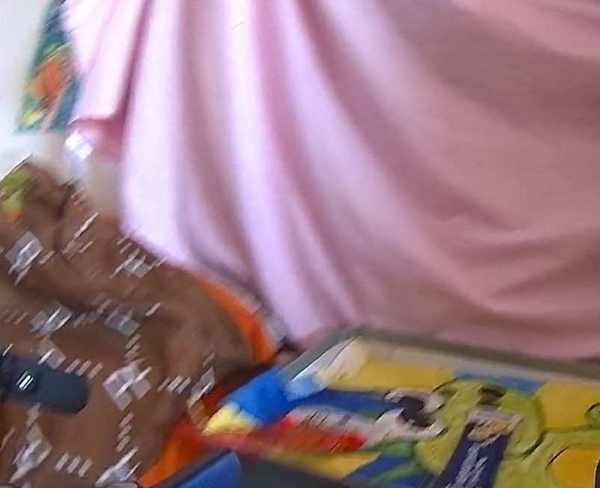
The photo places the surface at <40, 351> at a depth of 385mm.
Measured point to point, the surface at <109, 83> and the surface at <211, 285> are 352mm apart.
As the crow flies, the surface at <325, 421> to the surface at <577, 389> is 236mm.
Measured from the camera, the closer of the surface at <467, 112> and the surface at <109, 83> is the surface at <467, 112>.
